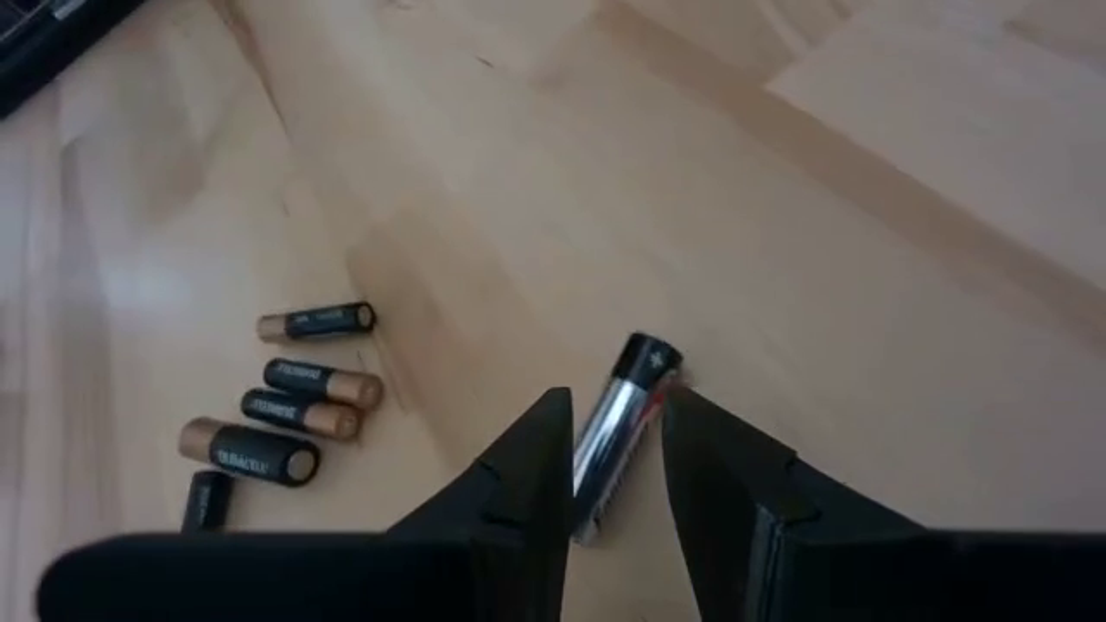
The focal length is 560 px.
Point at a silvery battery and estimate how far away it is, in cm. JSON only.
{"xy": [616, 431], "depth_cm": 12.5}
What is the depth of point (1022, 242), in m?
0.120
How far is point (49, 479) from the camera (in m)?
0.213
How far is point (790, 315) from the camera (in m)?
0.133
